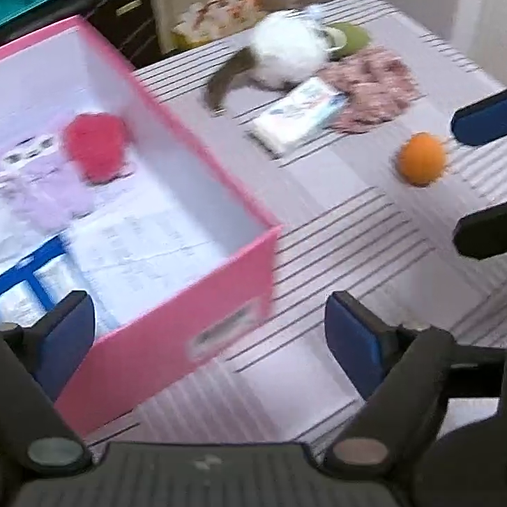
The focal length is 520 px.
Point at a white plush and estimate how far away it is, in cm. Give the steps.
Location: (289, 46)
Edge pixels: (290, 11), (290, 85)
Size in the image = 85 - 11 = 74 px
Real size ≈ 7.2 cm
Distance from the camera = focal length * real size / size in the image = 520 * 7.2 / 74 = 50.6 cm
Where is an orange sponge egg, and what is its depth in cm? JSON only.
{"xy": [421, 160], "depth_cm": 40.1}
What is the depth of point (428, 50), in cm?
53.9
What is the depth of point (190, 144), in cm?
32.5
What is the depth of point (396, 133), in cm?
45.9
